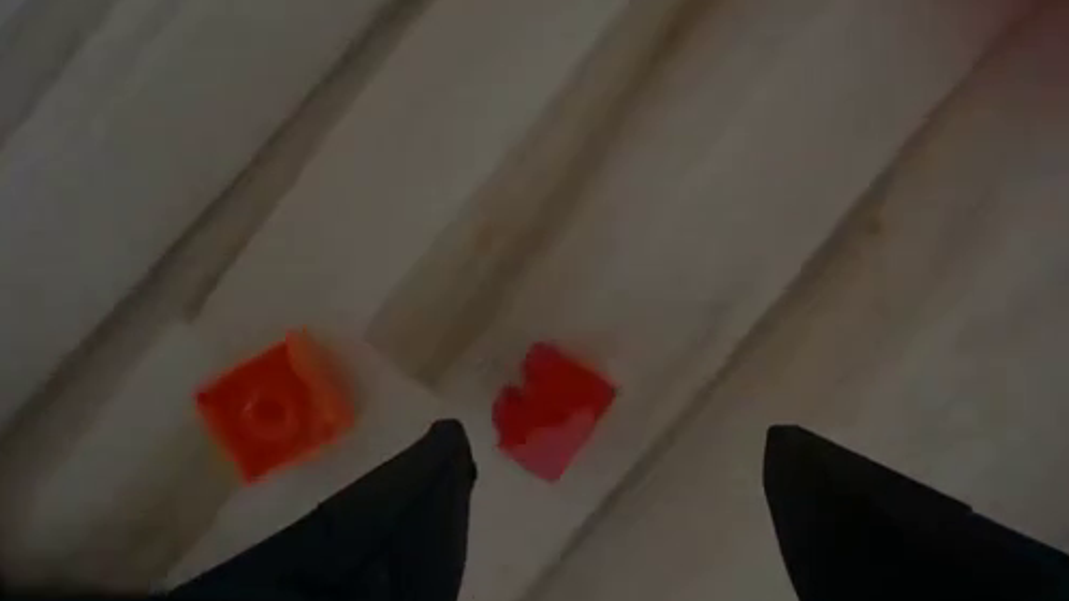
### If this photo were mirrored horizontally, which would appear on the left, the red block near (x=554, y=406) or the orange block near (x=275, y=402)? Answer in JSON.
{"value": "the red block"}

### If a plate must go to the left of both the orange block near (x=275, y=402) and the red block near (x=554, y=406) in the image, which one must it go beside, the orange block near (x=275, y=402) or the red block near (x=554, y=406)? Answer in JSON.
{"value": "the orange block"}

